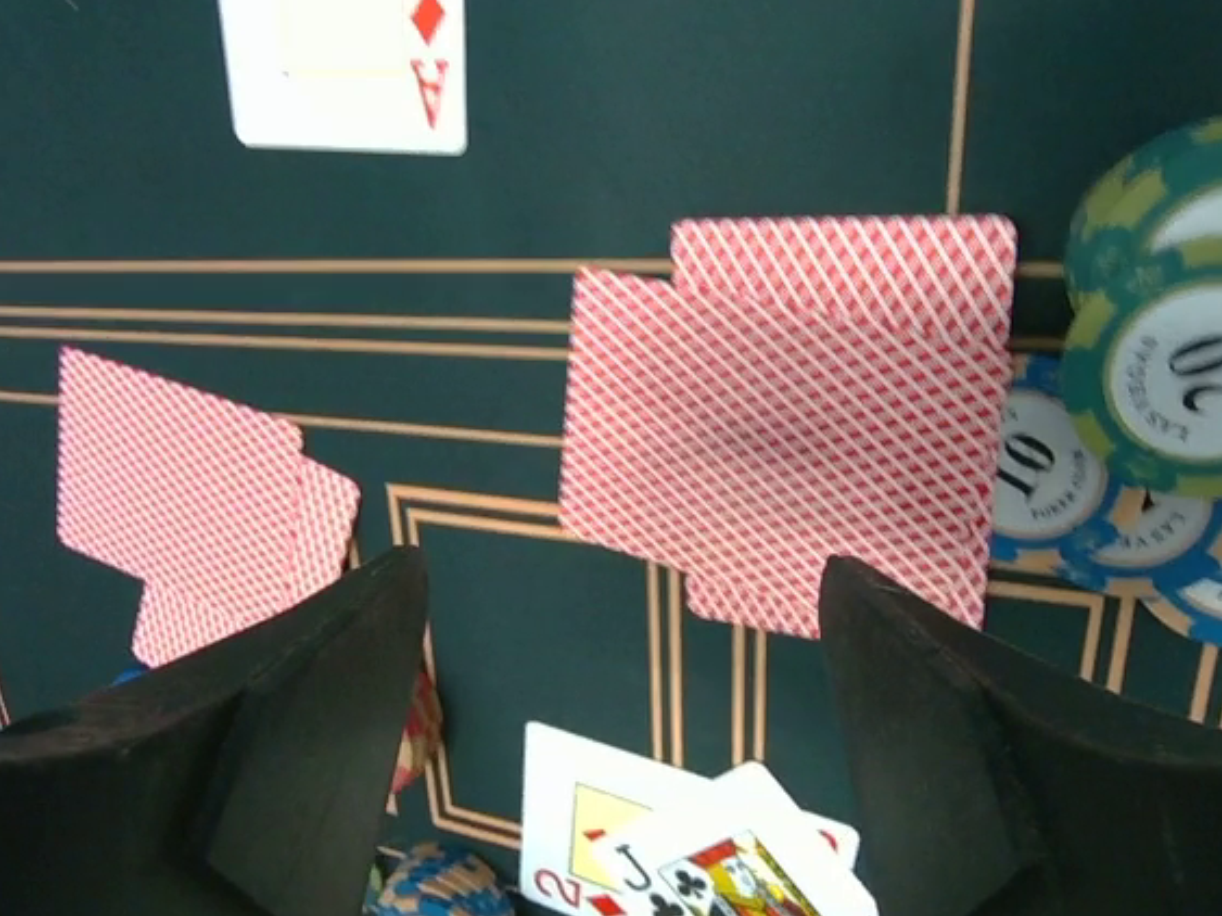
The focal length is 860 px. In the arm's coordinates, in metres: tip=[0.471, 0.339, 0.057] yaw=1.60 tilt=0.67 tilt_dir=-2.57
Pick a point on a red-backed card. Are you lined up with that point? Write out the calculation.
Red-backed card: at (179, 476)
Where the gripper would land if lowered straight down: (696, 497)
Offset right in the picture ≈ -0.153 m
Offset up in the picture ≈ -0.015 m (measured parallel to the ground, though from here the point appears above the landing spot)
Picture right, in the arm's axes = (cos(yaw), sin(yaw)) = (cos(1.60), sin(1.60)) = (-0.029, 1.000)
Picture up, in the arm's axes = (-sin(yaw), cos(yaw)) = (-1.000, -0.029)
Move = offset right × picture right + offset up × picture up = -0.153 × (-0.029, 1.000) + (-0.015) × (-1.000, -0.029) = (0.019, -0.153) m
New position = tip + move = (0.471, 0.339) + (0.019, -0.153) = (0.490, 0.186) m
Distance to move = √(0.019² + (-0.153)²) = 0.154 m
Lined up (within 0.02 m)? 0.154 ≥ 0.02, so no
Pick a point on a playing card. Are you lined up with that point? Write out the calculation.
Playing card: at (344, 35)
Where the gripper would land if lowered straight down: (696, 497)
Offset right in the picture ≈ -0.081 m
Offset up in the picture ≈ 0.094 m
Picture right, in the arm's axes = (cos(yaw), sin(yaw)) = (cos(1.60), sin(1.60)) = (-0.029, 1.000)
Picture up, in the arm's axes = (-sin(yaw), cos(yaw)) = (-1.000, -0.029)
Move = offset right × picture right + offset up × picture up = -0.081 × (-0.029, 1.000) + 0.094 × (-1.000, -0.029) = (-0.092, -0.084) m
New position = tip + move = (0.471, 0.339) + (-0.092, -0.084) = (0.379, 0.255) m
Distance to move = √((-0.092)² + (-0.084)²) = 0.125 m
Lined up (within 0.02 m)? 0.125 ≥ 0.02, so no
